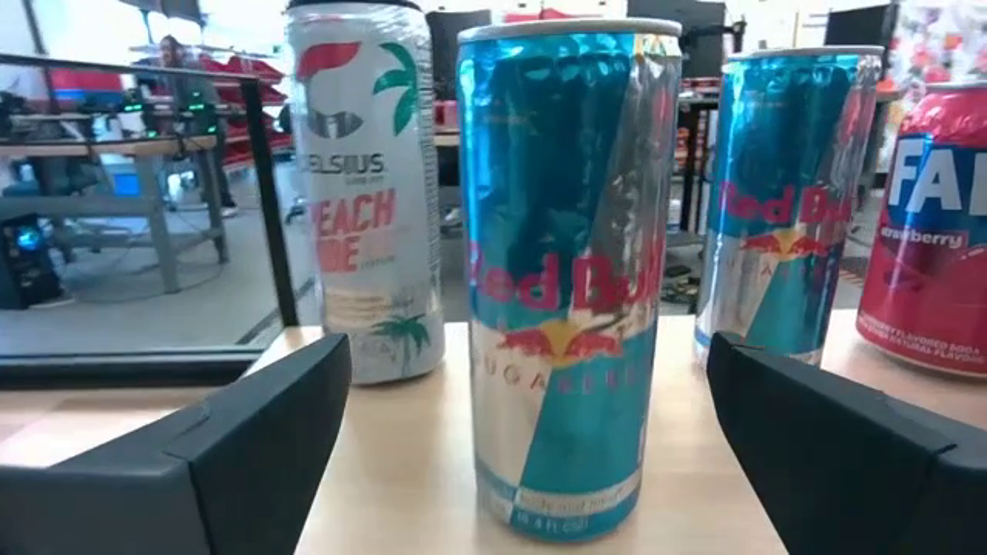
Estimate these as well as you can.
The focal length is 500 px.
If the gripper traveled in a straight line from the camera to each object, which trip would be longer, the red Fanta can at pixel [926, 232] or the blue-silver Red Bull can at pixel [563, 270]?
the red Fanta can
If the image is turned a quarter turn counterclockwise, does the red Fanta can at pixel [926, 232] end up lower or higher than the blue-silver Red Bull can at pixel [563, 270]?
higher
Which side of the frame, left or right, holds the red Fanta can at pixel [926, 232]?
right
